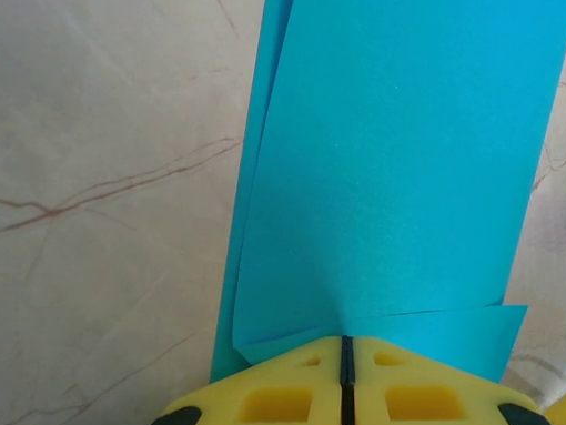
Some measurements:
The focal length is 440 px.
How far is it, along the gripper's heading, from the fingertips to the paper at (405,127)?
2.0 cm.
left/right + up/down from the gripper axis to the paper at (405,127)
1.2 cm right and 4.5 cm up.
